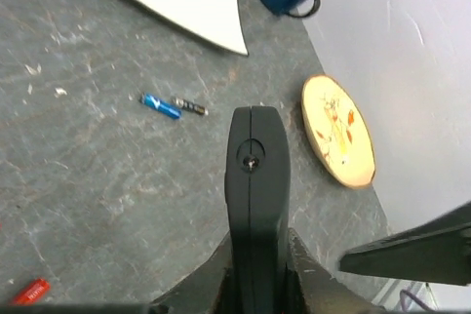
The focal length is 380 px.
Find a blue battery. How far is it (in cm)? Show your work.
Position in the image: (149, 100)
Opposite edges: (142, 96), (181, 116)
Apparent span = sqrt((181 - 142)**2 + (116 - 96)**2) = 44 px
True span ~ 4.3 cm
Distance = focal length * true span / apparent span = 380 * 4.3 / 44 = 37.1 cm
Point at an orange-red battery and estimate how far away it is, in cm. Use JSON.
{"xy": [39, 287], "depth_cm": 24.9}
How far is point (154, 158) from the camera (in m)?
0.36
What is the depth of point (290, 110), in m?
0.57
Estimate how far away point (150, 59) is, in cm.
39.7
